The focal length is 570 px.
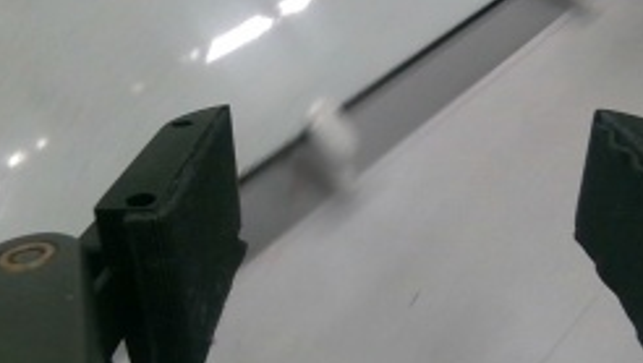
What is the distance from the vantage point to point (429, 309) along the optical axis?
0.19 meters

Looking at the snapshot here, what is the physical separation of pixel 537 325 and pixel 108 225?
149 millimetres

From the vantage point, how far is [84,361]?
6.1 centimetres

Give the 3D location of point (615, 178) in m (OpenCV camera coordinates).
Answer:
(0.051, -0.001, 0.093)

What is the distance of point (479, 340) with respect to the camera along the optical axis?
0.18 m

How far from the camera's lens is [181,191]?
8.3cm

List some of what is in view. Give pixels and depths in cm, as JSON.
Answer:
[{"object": "white clip", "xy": [330, 144], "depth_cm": 19.7}]

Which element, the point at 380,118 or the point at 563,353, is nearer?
the point at 563,353

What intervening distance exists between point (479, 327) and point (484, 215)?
0.154ft

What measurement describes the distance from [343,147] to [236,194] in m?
0.09

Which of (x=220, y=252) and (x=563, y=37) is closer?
(x=220, y=252)

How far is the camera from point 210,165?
0.320 feet

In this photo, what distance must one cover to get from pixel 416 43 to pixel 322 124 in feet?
0.19

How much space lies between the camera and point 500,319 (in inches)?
7.22

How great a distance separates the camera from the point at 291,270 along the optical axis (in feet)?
0.66

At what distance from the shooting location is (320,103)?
201 mm

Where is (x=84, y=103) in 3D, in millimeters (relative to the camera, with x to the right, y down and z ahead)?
(-68, -23, 173)

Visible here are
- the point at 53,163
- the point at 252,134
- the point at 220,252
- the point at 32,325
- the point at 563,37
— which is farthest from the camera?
the point at 563,37
